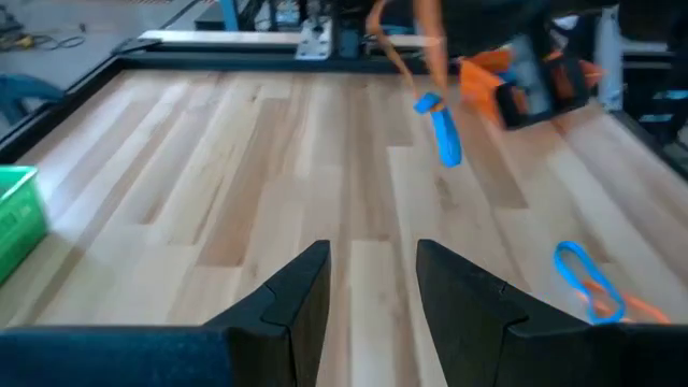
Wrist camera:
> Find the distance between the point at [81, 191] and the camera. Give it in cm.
34.1 centimetres
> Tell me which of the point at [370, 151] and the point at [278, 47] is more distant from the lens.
the point at [278, 47]
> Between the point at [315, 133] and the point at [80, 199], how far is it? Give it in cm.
25.2 centimetres
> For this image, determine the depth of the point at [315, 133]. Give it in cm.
42.6 centimetres
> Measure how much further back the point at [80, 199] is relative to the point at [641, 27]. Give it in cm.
11.4 centimetres
